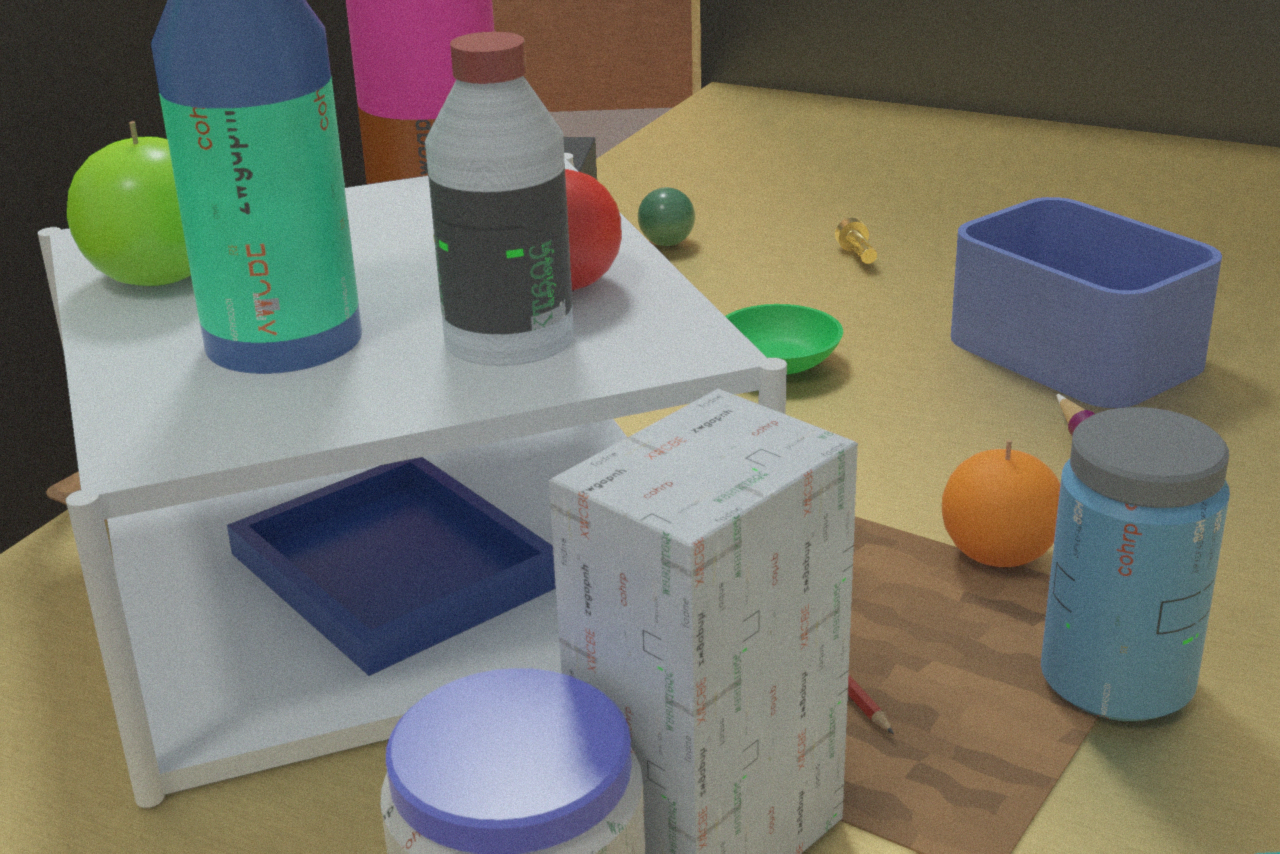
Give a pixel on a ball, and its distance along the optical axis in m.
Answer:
(666, 216), 1.167 m

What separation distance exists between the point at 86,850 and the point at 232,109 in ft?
0.99

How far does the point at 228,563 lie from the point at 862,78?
87.9cm

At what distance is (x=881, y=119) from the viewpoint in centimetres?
144.1

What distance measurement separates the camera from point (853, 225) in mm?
1166

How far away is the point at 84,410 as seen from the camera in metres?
0.67

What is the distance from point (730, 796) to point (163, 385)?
0.30m

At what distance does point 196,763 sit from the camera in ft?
2.22

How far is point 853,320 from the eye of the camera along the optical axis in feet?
3.52

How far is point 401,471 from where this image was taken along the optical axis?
2.822 feet

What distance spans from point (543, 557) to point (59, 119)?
2.049 ft

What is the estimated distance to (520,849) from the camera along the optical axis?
51.3cm

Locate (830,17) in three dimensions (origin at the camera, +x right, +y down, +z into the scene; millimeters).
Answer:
(173, -373, 1473)

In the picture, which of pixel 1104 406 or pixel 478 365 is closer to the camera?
pixel 478 365

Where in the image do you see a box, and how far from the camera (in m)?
[717,618], 0.538 m

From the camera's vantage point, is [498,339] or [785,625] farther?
[498,339]

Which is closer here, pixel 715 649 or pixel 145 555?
pixel 715 649

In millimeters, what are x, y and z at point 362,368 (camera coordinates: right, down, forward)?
(-119, -25, 695)

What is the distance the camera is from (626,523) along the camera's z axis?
0.53 metres
